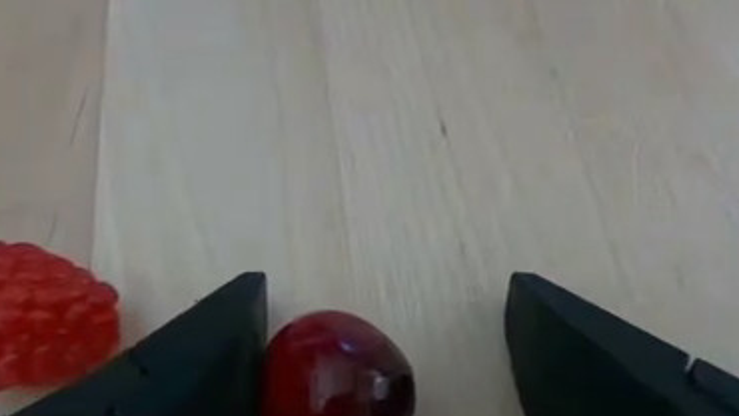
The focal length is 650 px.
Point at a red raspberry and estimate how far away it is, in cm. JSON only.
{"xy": [20, 315], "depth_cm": 9.0}
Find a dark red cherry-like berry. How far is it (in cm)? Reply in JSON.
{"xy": [336, 403], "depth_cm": 8.6}
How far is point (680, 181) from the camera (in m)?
0.115
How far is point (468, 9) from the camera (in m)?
0.133
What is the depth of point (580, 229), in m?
0.112
